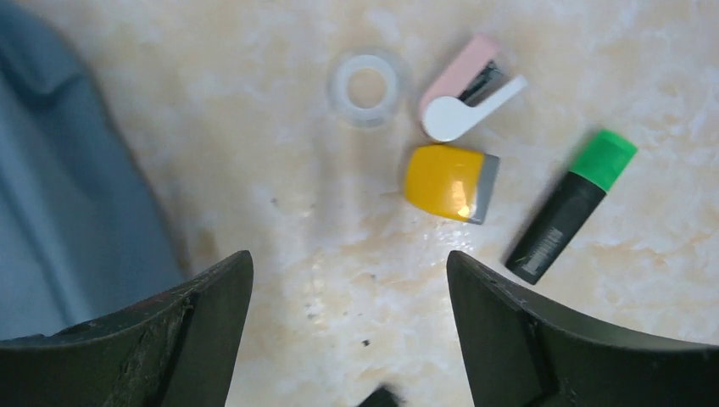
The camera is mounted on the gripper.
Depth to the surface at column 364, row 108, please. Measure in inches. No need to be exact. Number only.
9

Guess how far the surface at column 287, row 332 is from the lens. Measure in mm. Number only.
258

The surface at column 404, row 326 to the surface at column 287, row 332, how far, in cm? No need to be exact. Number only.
8

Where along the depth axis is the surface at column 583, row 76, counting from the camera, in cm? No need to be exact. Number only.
23

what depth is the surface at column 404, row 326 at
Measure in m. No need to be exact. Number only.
0.25

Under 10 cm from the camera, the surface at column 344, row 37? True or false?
False

